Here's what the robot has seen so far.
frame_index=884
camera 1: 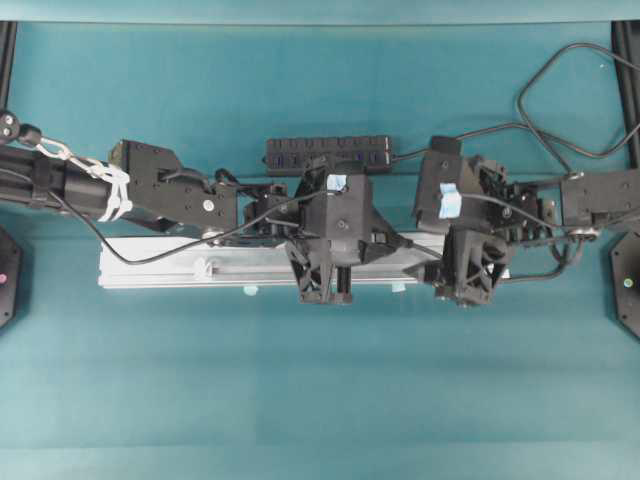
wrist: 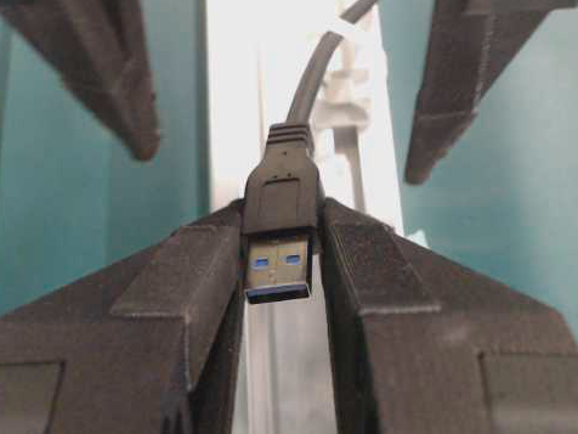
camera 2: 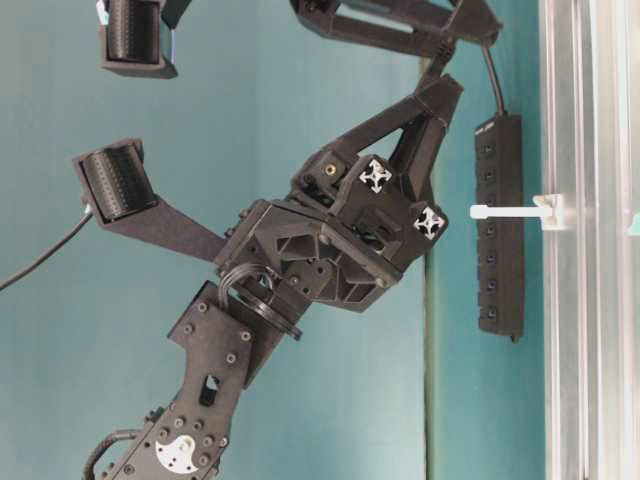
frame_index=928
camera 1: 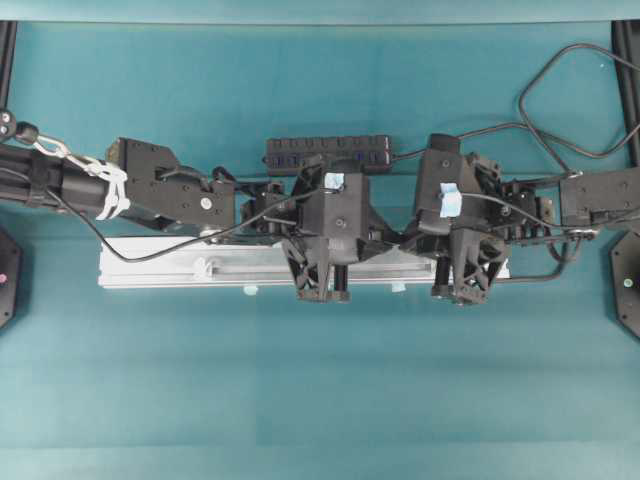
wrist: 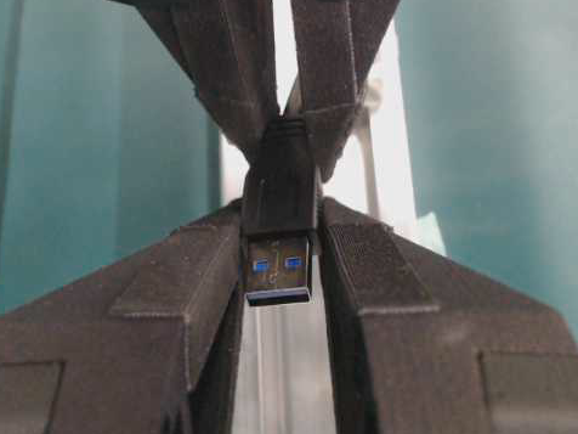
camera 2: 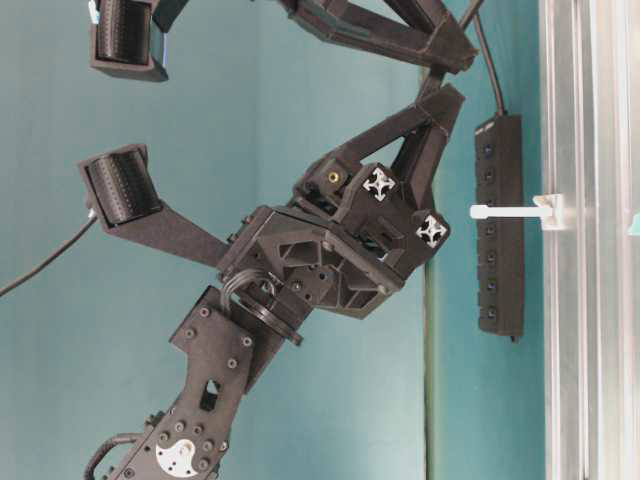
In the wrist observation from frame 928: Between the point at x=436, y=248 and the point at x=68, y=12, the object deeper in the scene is the point at x=68, y=12.
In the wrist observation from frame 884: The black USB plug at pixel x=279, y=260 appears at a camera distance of 148 millimetres.
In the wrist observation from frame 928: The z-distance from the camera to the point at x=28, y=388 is 78 millimetres.
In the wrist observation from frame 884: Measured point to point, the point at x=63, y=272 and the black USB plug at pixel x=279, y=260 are 148 millimetres apart.
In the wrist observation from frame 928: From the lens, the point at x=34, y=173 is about 284 millimetres away.
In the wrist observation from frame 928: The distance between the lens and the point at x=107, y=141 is 284 millimetres.
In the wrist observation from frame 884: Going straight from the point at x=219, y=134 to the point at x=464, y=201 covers 86 millimetres.
